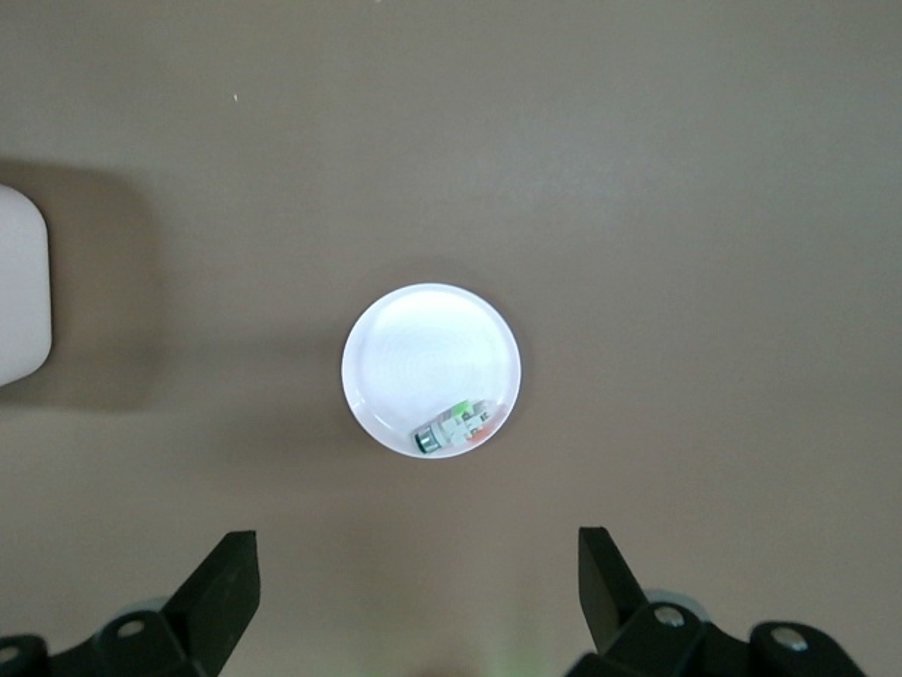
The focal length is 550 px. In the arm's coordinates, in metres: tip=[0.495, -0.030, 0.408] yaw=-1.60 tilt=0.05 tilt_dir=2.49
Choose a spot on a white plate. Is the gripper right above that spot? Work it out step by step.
White plate: pixel (430, 349)
Going straight down, the gripper lands at: (452, 334)
Error right in the image ≈ -0.023 m
Error up in the image ≈ -0.015 m
Image right, in the arm's axes = (cos(yaw), sin(yaw)) = (cos(-1.60), sin(-1.60)) = (-0.029, -1.000)
Image up, in the arm's axes = (-sin(yaw), cos(yaw)) = (1.000, -0.029)
Move = error right · image right + error up · image up = -0.023 · (-0.029, -1.000) + (-0.015) · (1.000, -0.029) = (-0.014, 0.023) m
Target = tip + move = (0.495, -0.030) + (-0.014, 0.023) = (0.481, -0.007) m
Length of the move = √((-0.014)² + 0.023²) = 0.027 m
Lined up (within 0.02 m)? 0.027 ≥ 0.02, so no
